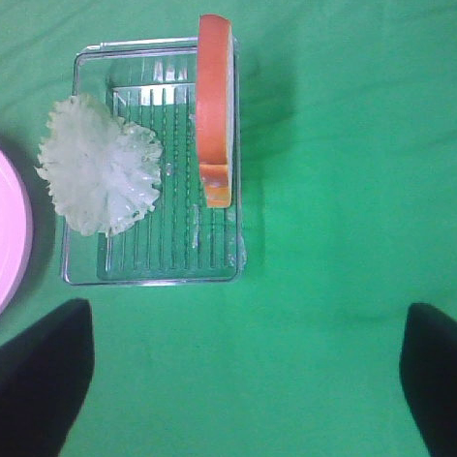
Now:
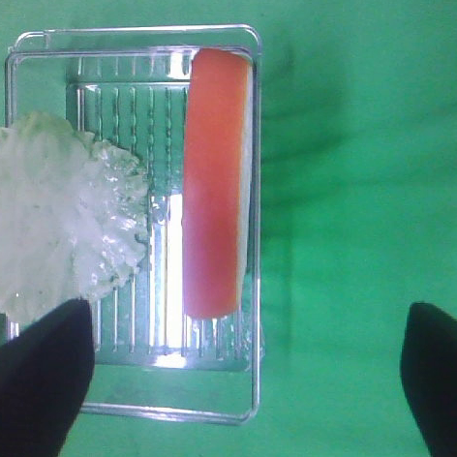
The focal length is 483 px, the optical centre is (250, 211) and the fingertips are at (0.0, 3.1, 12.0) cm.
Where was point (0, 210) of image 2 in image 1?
[67, 146]
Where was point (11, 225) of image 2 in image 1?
[71, 159]
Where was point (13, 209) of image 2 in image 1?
[73, 149]
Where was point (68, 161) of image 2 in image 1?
[106, 133]
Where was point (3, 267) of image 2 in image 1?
[65, 185]
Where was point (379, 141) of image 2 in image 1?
[319, 113]
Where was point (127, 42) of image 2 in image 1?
[152, 47]
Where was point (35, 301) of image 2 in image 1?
[82, 217]
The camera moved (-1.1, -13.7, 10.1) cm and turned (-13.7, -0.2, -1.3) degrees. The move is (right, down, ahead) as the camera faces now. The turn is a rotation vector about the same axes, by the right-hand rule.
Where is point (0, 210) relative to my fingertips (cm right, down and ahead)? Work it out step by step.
Match in image 1: (67, 146)
Lens distortion: small
Corrected for the turn = (67, 146) rotated by (13.7, 0.2, 1.3) degrees = (60, 18)
Shift in y = 18 − 210 = -192 px
Pixels from centre = 18 − 211 = -193 px
Depth = (focal length × move down − pixels from centre × move ahead) ÷ shift = (483 × (-13.7) − (-193) × 10.1) ÷ (-192) = (-6617.1 − (-1949.3)) ÷ (-192) = -4667.8 ÷ (-192) = 24.3 cm
Right of the camera ≈ -12.4 cm
Down from the camera ≈ 0.0 cm
From the fingertips = (right, down, depth) − fingertips = (-12.4, 0.0, 24.3) − (0.0, 3.1, 12.0) = (-12.4, -3.1, 12.3) cm
If I closed now, would that point be between the fingertips? no
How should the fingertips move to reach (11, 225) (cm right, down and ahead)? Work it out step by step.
Match in image 1: (71, 159)
Lens distortion: small
Corrected for the turn = (71, 159) rotated by (13.7, 0.2, 1.3) degrees = (65, 32)
Shift in y = 32 − 225 = -193 px
Pixels from centre = 32 − 211 = -179 px
Depth = (focal length × move down − pixels from centre × move ahead) ÷ shift = (483 × (-13.7) − (-179) × 10.1) ÷ (-193) = (-6617.1 − (-1807.9)) ÷ (-193) = -4809.2 ÷ (-193) = 24.9 cm
Right of the camera = (x − centre x) × depth ÷ focal length = (11 − 250) × 24.9 ÷ 483 = -12.3 cm
Down from the camera = (y − centre y) × depth ÷ focal length = (225 − 211) × 24.9 ÷ 483 = 0.7 cm
From the fingertips = (right, down, depth) − fingertips = (-12.3, 0.7, 24.9) − (0.0, 3.1, 12.0) = (-12.3, -2.4, 12.9) cm
If I closed now, would that point be between the fingertips? no
